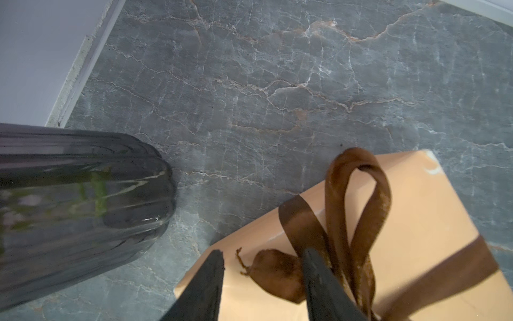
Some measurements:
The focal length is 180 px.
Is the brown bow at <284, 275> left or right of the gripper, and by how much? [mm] 13 mm to the right.
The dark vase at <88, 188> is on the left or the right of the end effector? Left.
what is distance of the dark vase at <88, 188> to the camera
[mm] 99 mm.
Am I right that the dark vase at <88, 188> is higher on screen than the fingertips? Yes.
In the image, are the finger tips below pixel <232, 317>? No.
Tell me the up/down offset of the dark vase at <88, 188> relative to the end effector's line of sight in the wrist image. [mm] 29 mm up.
